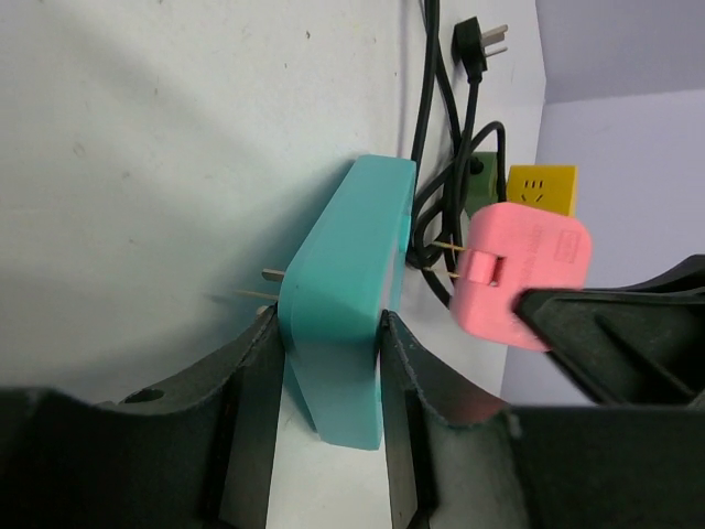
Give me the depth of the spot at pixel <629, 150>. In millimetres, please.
739
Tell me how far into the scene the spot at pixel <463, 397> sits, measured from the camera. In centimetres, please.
7.6
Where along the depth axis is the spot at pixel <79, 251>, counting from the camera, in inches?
4.6
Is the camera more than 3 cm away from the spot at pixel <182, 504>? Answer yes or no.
Yes.
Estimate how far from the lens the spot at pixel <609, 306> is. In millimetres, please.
197
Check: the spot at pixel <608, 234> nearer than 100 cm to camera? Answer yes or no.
Yes.
